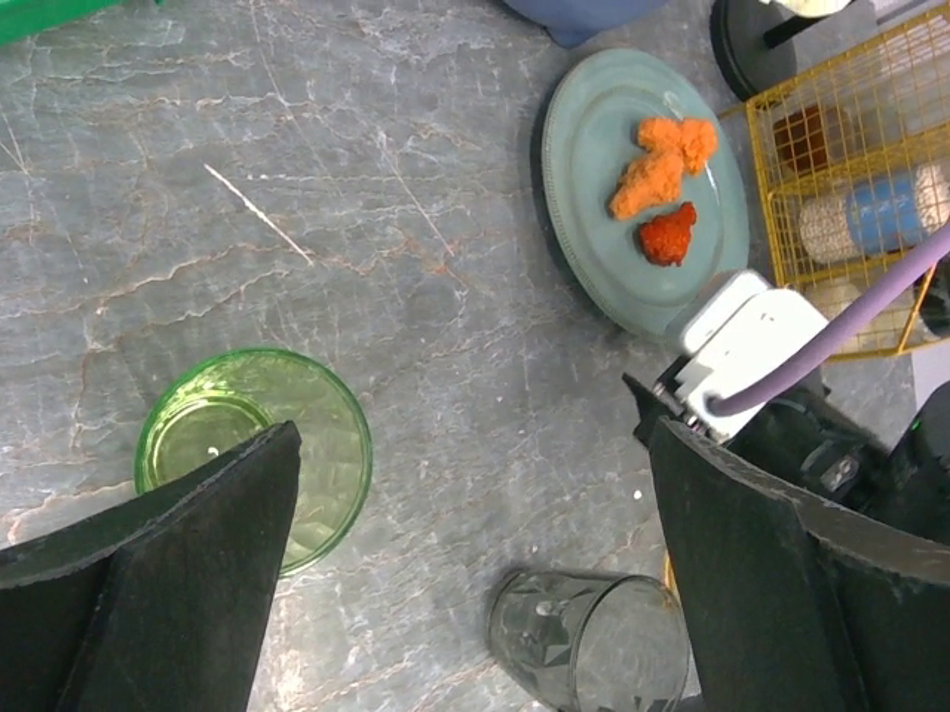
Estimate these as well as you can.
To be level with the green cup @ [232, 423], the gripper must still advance 9.2 centimeters.
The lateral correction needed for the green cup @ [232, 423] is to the left.
